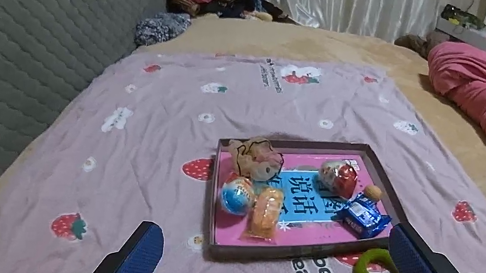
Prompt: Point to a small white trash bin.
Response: I can't answer that: there isn't a small white trash bin in the photo.

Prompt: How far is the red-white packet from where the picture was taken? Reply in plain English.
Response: Somewhere near 43.6cm.

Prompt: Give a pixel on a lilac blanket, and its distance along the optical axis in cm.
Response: (142, 152), 47.3cm

